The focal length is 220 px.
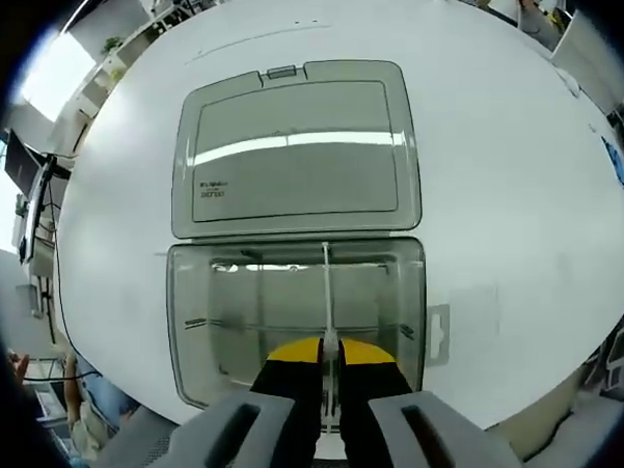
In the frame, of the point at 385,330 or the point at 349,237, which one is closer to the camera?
the point at 349,237

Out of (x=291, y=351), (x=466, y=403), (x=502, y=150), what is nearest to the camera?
(x=291, y=351)

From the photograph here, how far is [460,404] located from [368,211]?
0.618 ft

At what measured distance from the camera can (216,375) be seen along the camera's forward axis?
0.148 meters

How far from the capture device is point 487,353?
12.1 cm

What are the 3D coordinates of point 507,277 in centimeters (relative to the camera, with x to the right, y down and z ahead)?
(17.1, 3.7, 13.3)

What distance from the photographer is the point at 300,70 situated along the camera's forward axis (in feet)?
0.394

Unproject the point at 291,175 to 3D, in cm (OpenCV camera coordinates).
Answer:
(-1.3, -3.6, 13.2)

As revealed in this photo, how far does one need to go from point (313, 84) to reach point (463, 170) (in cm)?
15.0

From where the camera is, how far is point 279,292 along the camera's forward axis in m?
0.158

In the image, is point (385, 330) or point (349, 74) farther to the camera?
point (385, 330)

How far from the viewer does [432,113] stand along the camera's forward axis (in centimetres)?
17.8

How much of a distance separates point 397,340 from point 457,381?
0.246 ft

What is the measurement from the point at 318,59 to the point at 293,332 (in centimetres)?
30.8

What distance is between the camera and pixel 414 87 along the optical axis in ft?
0.622

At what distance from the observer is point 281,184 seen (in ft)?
0.438

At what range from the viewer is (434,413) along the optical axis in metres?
0.040

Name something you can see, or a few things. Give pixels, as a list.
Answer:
- thin clear divider (327,284)
- clear plastic box (213,331)
- white table (514,196)
